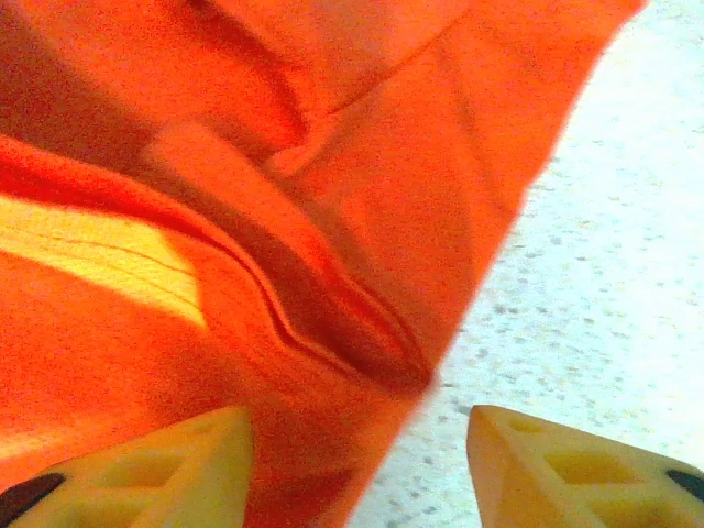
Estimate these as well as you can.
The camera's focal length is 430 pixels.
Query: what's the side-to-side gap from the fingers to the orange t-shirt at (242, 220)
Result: 3.1 centimetres to the left.
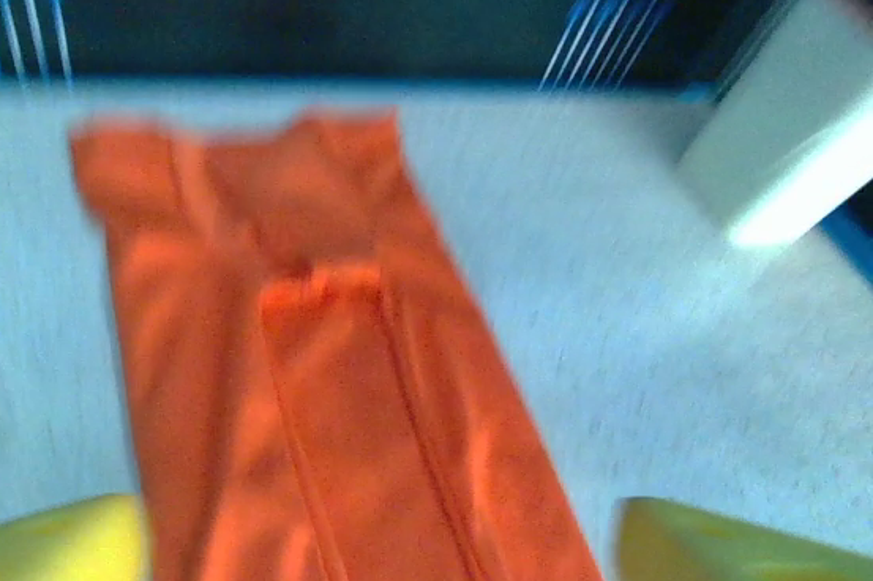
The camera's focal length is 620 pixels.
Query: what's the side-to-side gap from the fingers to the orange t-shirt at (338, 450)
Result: 2.4 centimetres to the left.
